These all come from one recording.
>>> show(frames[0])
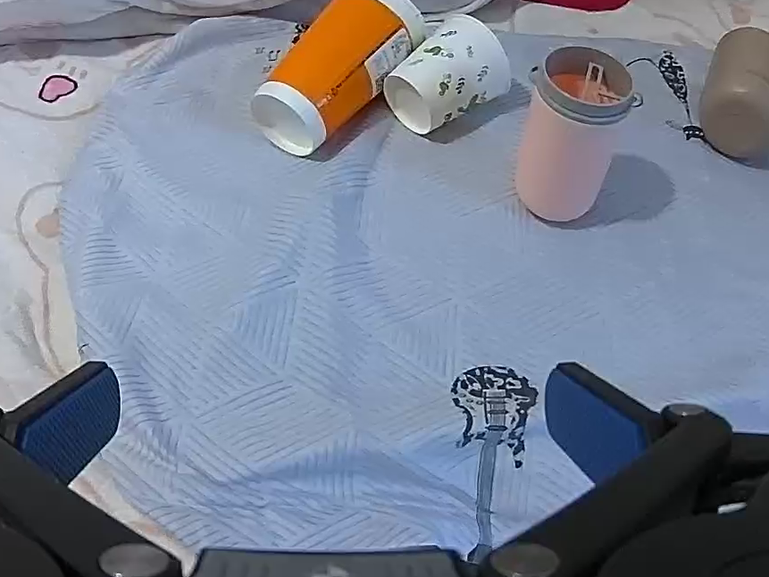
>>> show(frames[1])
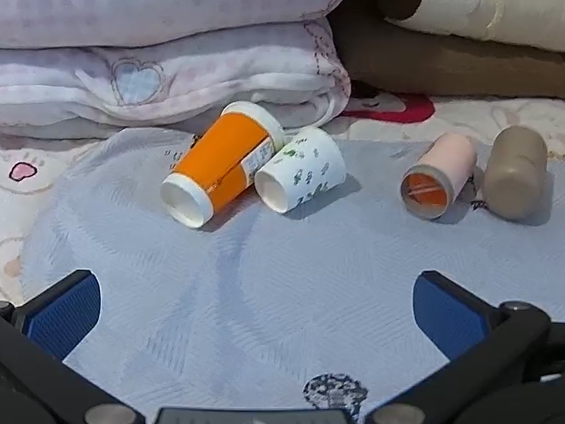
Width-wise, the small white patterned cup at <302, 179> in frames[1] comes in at 6 cm.
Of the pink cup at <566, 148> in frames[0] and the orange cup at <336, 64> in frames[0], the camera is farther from the orange cup.
